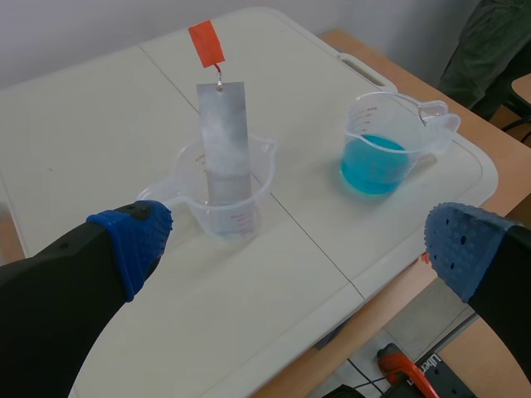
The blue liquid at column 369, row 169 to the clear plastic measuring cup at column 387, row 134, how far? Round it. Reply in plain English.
Around 3 inches.
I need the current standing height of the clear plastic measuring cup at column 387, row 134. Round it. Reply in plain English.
I'd say 3 inches.
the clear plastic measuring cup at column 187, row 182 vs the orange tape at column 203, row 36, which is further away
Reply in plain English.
The clear plastic measuring cup, it's more distant.
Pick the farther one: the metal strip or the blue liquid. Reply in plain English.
The blue liquid.
